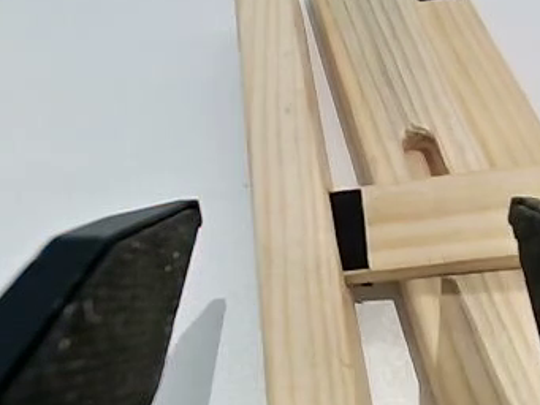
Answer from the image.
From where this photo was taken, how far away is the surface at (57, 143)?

18.5 cm.

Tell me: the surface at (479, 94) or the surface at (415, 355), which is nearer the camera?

The surface at (415, 355).

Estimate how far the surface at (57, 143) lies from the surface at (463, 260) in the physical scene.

14.5 cm.

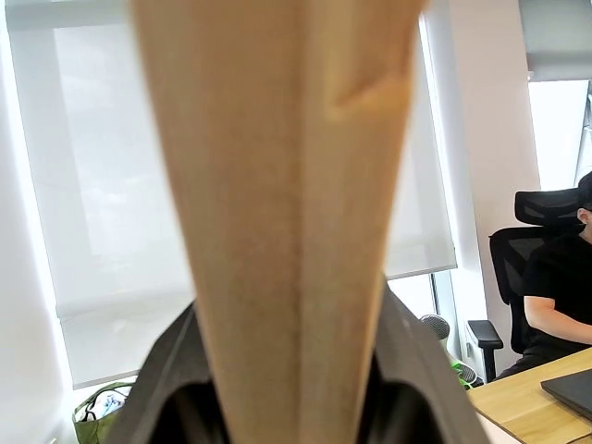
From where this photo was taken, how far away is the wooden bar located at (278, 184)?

4.6 cm.

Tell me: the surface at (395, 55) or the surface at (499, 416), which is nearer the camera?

The surface at (395, 55).

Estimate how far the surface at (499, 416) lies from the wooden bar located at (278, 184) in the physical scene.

71.8 cm.

